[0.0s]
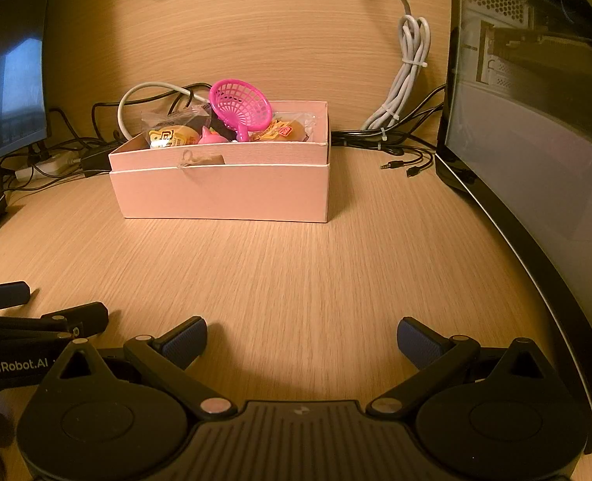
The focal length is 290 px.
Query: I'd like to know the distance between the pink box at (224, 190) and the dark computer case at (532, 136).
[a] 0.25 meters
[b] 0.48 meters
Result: [a]
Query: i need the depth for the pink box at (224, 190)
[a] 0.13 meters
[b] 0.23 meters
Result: [b]
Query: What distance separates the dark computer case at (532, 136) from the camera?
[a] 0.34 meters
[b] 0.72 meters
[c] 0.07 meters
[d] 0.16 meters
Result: [d]
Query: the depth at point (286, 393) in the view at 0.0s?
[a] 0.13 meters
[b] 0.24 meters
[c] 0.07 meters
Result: [a]
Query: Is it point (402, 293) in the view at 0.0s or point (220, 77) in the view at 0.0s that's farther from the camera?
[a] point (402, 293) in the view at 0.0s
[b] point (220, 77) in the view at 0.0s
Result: [b]
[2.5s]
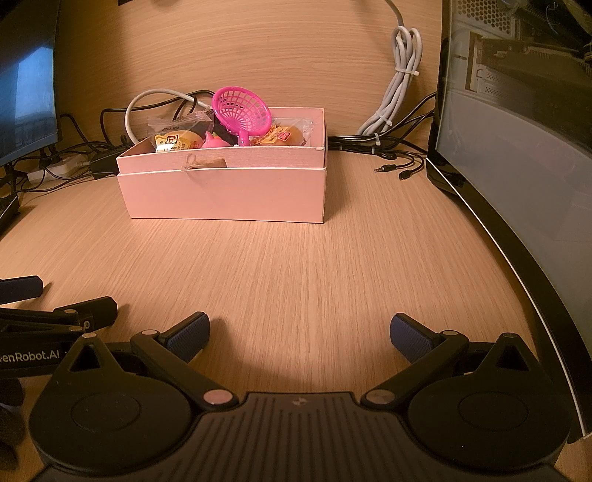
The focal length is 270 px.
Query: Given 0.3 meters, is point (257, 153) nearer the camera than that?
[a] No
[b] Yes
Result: [b]
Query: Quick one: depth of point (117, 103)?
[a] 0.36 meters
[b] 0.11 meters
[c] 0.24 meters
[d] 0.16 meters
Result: [a]
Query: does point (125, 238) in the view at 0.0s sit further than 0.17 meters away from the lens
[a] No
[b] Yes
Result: [b]
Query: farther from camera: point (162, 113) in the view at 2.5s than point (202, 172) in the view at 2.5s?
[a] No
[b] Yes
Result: [b]
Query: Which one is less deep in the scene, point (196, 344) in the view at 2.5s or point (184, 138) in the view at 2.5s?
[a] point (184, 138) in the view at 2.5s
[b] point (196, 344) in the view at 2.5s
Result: [b]
